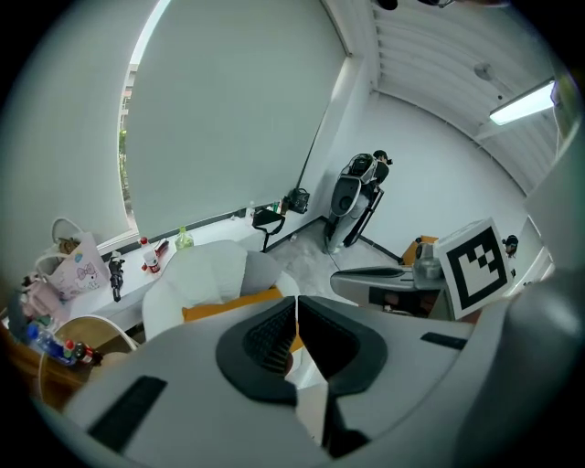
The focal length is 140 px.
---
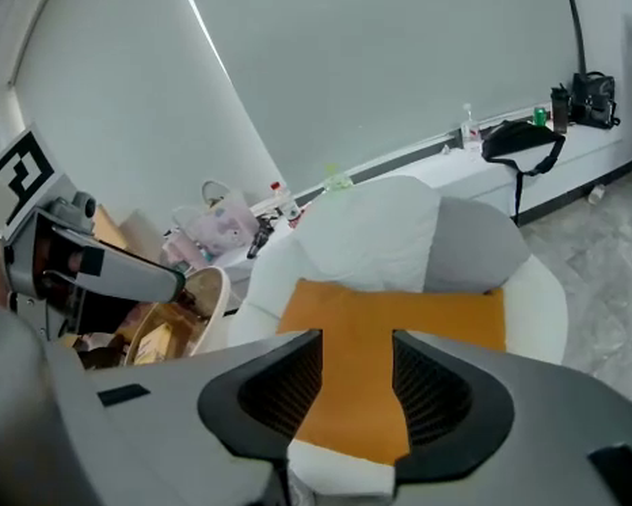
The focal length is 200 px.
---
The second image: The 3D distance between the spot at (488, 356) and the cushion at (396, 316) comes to 0.37 m.
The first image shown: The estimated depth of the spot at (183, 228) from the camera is 0.60 m.
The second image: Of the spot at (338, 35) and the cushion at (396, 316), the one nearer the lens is the cushion at (396, 316).
